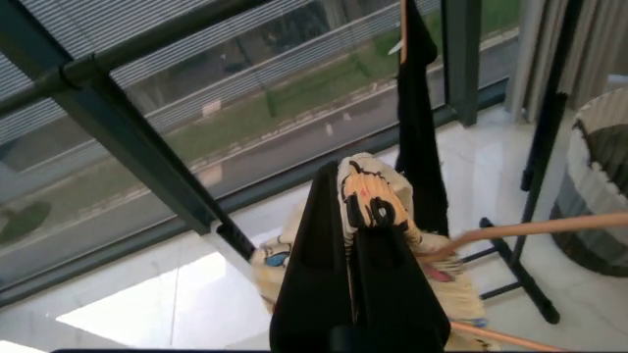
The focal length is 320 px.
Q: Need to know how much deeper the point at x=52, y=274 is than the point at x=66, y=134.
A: 0.49 metres
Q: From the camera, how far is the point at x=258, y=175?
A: 1.65 metres
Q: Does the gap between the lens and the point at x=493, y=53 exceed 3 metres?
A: No
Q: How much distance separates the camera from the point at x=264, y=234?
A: 1.48 metres
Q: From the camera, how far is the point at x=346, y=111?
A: 1.52 metres
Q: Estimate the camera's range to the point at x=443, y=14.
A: 1.31 metres
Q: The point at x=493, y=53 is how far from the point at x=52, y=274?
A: 2.50 metres
